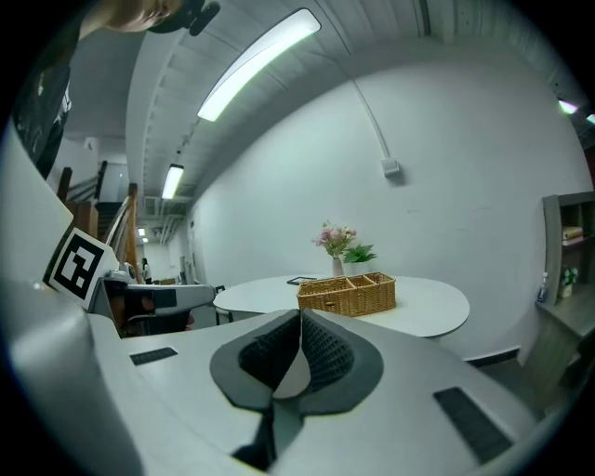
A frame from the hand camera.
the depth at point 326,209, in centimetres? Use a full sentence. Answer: The depth of point 326,209 is 98.0 cm.
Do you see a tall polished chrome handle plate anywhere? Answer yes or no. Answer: No
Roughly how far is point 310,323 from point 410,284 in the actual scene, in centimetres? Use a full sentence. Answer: The segment joining point 310,323 and point 410,284 has a length of 67.7 cm.
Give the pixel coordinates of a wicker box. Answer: 347,292
